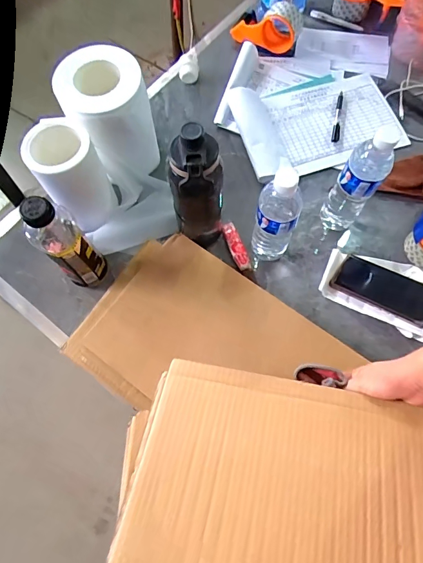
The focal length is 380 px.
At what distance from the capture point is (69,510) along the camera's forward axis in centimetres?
97.2

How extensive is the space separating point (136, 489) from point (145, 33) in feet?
5.185

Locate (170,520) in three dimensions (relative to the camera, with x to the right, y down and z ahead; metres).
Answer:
(-0.044, 0.255, 0.403)

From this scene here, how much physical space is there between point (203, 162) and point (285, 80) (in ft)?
1.656

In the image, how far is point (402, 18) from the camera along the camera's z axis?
2.698 ft

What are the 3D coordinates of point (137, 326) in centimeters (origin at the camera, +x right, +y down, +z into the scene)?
(-12.2, 7.4, 62.3)

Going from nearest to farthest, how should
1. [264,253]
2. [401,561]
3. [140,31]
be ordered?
[401,561] → [264,253] → [140,31]

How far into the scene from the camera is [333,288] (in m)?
0.669

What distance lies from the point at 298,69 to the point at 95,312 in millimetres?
701

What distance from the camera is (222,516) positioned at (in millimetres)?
403

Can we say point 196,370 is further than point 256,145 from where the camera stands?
No

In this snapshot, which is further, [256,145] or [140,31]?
[140,31]

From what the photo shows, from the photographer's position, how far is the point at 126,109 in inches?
23.59

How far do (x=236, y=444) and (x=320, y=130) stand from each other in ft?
2.118

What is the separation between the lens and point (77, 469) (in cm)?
99.9

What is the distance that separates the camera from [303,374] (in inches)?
19.55

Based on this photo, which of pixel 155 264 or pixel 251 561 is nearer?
pixel 251 561

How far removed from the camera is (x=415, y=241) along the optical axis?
2.125 feet

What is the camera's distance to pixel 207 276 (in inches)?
25.01

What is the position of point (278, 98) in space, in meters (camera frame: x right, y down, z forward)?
(0.146, -0.400, 0.825)

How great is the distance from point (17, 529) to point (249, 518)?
2.746 feet

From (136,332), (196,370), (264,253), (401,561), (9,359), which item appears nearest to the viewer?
(401,561)

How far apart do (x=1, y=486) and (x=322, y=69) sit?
4.206 ft
